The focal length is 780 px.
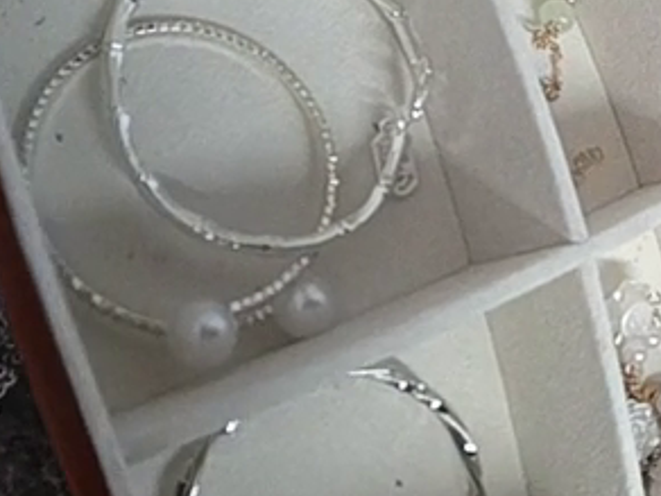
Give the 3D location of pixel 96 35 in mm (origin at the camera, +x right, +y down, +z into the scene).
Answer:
(-42, -39, 134)

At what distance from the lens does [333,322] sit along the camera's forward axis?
14.2 centimetres

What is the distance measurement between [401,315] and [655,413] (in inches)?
3.22

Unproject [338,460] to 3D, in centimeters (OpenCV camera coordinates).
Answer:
(0.2, 3.9, 13.8)

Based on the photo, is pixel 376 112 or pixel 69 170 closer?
pixel 69 170

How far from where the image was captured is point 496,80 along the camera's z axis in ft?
0.446

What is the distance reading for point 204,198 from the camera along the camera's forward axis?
137 mm

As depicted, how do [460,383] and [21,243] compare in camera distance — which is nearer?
[21,243]

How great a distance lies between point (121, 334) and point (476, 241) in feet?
0.228

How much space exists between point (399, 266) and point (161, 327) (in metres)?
0.047

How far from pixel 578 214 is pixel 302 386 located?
0.056 metres

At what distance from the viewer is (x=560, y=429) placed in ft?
0.469

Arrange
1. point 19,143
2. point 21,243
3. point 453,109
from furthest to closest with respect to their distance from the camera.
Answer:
point 453,109, point 19,143, point 21,243

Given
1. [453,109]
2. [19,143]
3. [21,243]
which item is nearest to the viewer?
[21,243]

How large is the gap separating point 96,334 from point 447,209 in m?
0.071

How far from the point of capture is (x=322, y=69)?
0.148 m

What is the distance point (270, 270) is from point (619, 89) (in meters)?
0.093

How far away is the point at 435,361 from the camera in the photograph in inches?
5.86

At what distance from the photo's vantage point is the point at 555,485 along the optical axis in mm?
146

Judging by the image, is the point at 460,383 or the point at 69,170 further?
the point at 460,383

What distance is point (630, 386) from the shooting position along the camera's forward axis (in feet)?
0.545

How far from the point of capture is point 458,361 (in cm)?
15.1

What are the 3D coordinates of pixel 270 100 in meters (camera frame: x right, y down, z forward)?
(-0.011, -0.027, 0.143)
